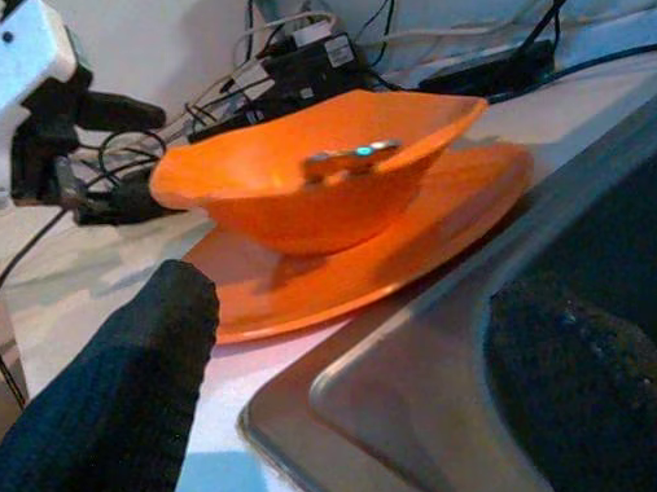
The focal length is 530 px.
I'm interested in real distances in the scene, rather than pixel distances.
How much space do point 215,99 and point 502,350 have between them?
72.9cm

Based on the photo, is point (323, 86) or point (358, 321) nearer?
point (358, 321)

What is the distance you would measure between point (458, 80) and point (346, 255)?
1.100 ft

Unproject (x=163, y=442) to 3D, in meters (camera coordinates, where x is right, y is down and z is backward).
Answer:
(-0.023, 0.027, -0.071)

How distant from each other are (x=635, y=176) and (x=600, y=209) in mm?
37

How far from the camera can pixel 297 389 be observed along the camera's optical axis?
0.204 m

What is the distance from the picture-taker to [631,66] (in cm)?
43.5

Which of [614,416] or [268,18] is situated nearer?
[614,416]

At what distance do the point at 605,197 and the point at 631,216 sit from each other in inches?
0.91

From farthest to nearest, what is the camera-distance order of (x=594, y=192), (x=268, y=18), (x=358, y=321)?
(x=268, y=18) → (x=594, y=192) → (x=358, y=321)

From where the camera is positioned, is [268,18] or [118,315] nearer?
[118,315]

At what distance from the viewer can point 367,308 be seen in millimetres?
236

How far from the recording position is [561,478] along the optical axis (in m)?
0.079

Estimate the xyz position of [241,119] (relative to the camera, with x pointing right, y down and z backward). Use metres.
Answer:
(-0.099, -0.143, -0.589)

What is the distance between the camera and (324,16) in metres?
0.735

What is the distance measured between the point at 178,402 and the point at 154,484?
0.040ft

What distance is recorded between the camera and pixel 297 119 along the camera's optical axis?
37.5cm

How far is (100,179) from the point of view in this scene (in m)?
0.726

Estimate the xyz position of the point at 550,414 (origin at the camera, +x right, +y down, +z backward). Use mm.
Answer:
(35, 27, -82)

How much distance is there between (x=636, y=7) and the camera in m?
0.451

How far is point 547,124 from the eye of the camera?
0.392m

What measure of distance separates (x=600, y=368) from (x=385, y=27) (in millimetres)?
675

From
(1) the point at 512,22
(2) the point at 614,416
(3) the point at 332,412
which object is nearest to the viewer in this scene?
(2) the point at 614,416
